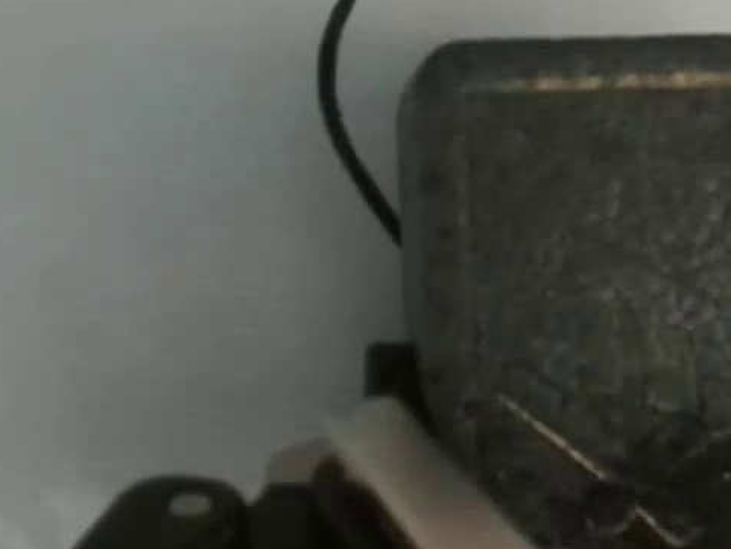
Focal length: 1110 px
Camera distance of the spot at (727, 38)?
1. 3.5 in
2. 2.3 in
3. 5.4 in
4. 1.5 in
3
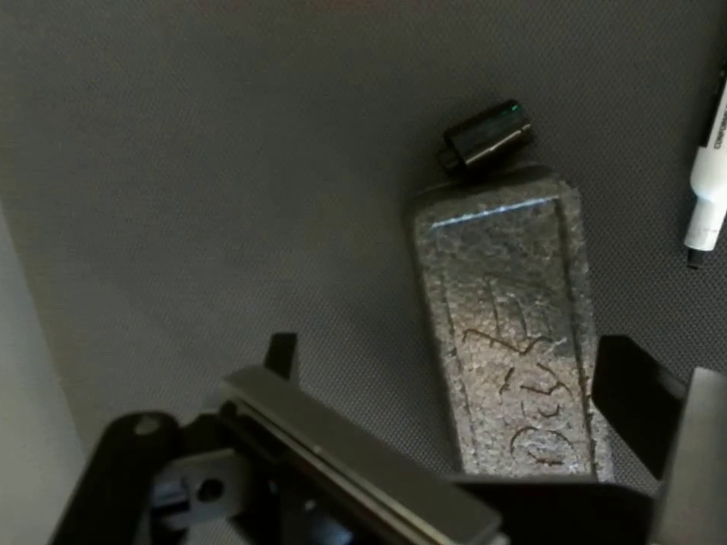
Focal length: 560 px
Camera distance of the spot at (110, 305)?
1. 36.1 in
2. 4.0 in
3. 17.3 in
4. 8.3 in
4
